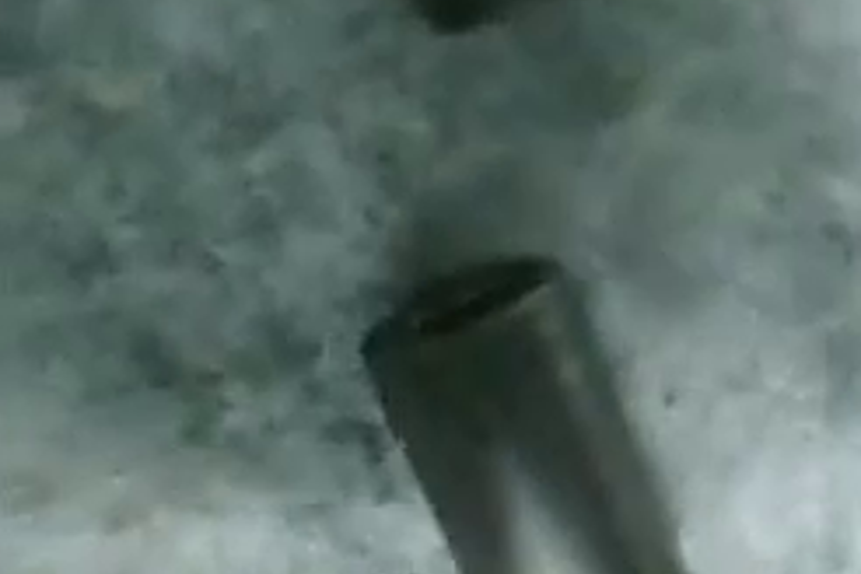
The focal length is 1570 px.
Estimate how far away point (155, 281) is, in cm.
12.9
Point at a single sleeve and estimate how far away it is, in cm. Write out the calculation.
Pixel: (540, 484)
Endpoints: (442, 527), (642, 443)
Size in the image = sqrt((642 - 442)^2 + (527 - 443)^2) = 217 px
True size: about 1.8 cm
Depth = focal length * true size / size in the image = 1570 * 1.8 / 217 = 13.0 cm
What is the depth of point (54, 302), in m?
0.127
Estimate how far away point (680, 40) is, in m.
0.138
